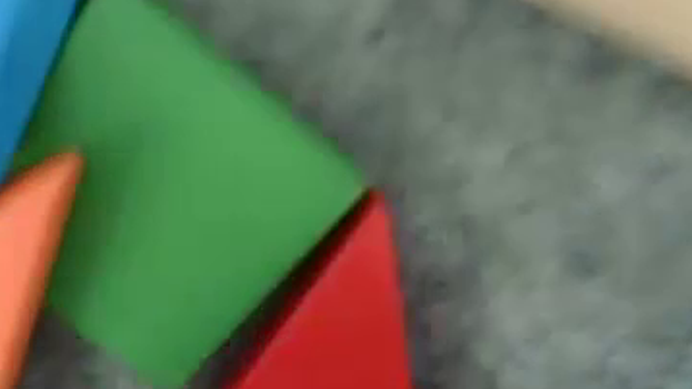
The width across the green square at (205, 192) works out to 33 mm.
